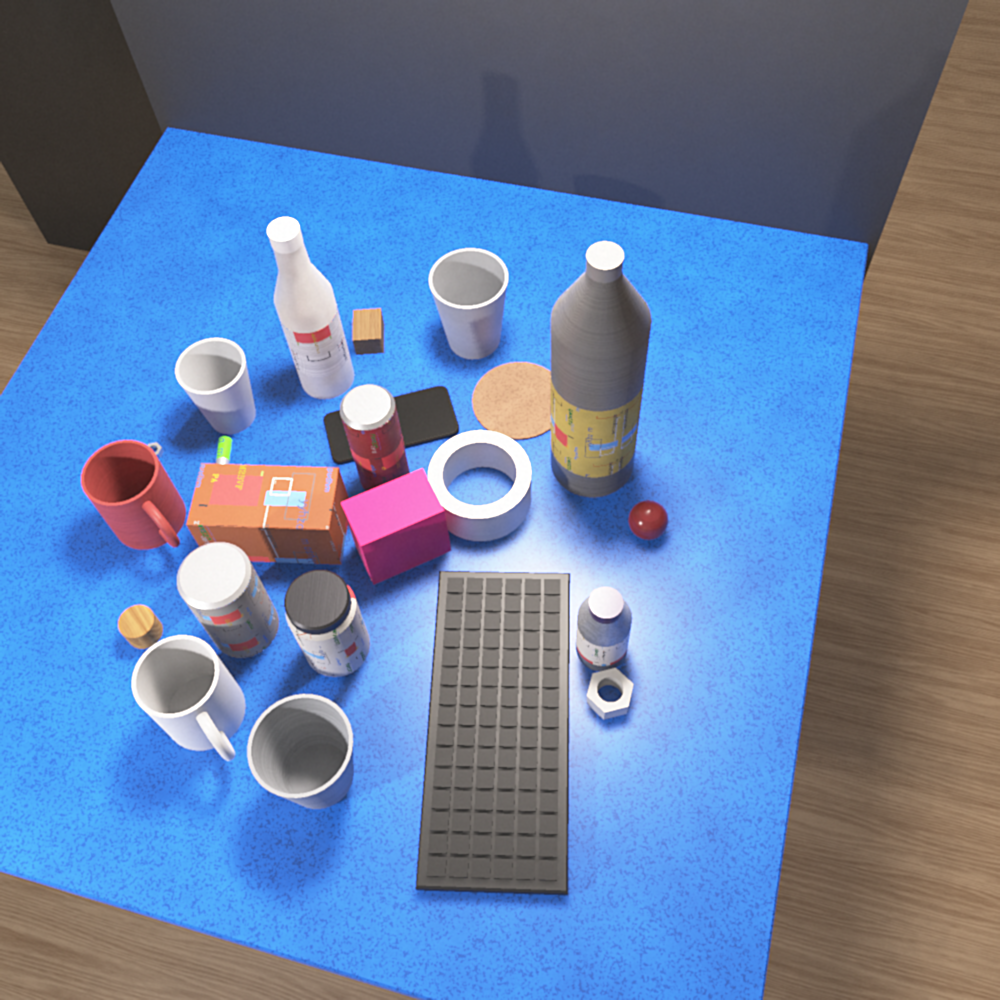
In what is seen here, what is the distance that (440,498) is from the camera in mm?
1051

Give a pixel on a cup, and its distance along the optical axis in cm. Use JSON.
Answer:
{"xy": [303, 751], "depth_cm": 97.2}

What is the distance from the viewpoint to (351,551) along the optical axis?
108.0cm

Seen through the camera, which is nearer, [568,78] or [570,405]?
[570,405]

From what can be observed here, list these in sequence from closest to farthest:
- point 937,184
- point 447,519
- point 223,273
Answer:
point 447,519
point 223,273
point 937,184

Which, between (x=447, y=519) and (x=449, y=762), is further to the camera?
(x=447, y=519)

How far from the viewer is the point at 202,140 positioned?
55.11 inches

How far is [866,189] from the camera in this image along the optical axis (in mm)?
1194

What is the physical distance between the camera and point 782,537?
1.067m

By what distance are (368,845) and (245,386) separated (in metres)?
0.483

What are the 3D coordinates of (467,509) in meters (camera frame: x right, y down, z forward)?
(-0.032, 0.009, 1.043)

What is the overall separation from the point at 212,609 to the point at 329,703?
0.133m

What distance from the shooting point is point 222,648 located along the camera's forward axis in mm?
1009

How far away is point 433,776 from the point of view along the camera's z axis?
0.945 metres

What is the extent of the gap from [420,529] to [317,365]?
0.236m

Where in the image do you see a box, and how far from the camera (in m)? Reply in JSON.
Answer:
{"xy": [271, 511], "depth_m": 1.021}

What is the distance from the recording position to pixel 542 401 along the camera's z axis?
3.803 feet

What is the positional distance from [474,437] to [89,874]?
539 mm

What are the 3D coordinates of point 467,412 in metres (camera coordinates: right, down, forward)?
(-0.036, -0.096, 1.161)
